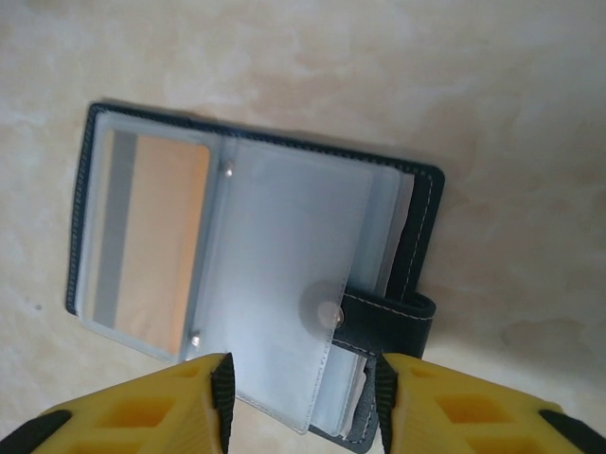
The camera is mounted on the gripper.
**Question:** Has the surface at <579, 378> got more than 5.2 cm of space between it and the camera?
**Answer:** Yes

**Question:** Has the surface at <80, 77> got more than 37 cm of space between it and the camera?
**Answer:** No

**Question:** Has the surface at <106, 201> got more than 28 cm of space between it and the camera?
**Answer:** No

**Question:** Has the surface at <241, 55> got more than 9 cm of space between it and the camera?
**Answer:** Yes

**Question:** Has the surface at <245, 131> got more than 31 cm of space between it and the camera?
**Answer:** No

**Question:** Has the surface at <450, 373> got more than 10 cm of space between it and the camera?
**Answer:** No

